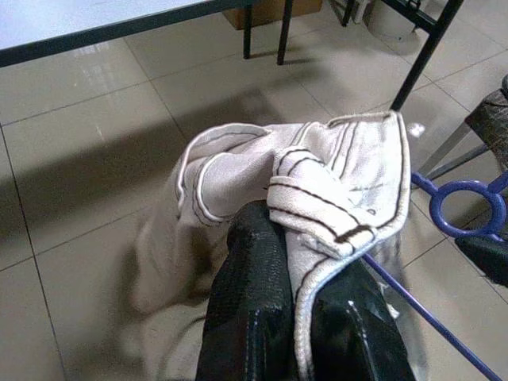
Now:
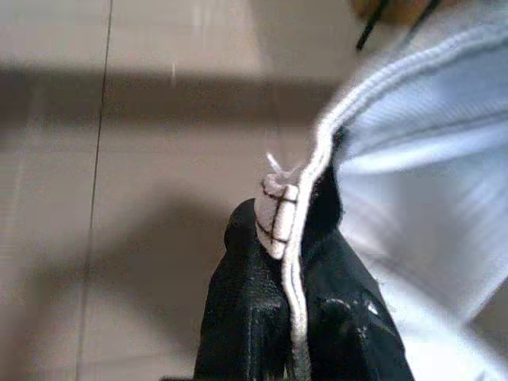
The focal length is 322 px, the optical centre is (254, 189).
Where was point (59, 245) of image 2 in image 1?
[30, 364]
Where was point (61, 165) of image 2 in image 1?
[4, 286]
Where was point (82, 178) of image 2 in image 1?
[30, 290]
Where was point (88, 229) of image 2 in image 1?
[54, 335]
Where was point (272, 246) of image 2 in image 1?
moved
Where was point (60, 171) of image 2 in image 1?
[5, 291]
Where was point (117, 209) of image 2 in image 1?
[75, 304]
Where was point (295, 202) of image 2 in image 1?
moved
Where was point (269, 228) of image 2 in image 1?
moved
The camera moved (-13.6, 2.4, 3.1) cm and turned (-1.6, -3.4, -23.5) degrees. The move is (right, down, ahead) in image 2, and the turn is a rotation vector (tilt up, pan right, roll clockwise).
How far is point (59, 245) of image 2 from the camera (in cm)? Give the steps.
Same point in image 1: (30, 364)
Lens distortion: small
Corrected for the turn = (30, 364) rotated by (1.6, 3.4, 23.5) degrees = (13, 252)
Shift in x = 13 − 59 = -46 px
Pixels from centre = 13 − 254 = -241 px
Depth = (focal length × move right − pixels from centre × move ahead) ÷ shift = (322 × (-13.6) − (-241) × 3.1) ÷ (-46) = (-4379.2 − (-747.1)) ÷ (-46) = -3632.1 ÷ (-46) = 79.0 cm
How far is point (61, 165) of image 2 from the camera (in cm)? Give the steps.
Same point in image 1: (4, 286)
Lens distortion: small
Corrected for the turn = (4, 286) rotated by (1.6, 3.4, 23.5) degrees = (19, 174)
Shift in x = 19 − 61 = -42 px
Pixels from centre = 19 − 254 = -235 px
Depth = (focal length × move right − pixels from centre × move ahead) ÷ shift = (322 × (-13.6) − (-235) × 3.1) ÷ (-42) = (-4379.2 − (-728.5)) ÷ (-42) = -3650.7 ÷ (-42) = 86.9 cm
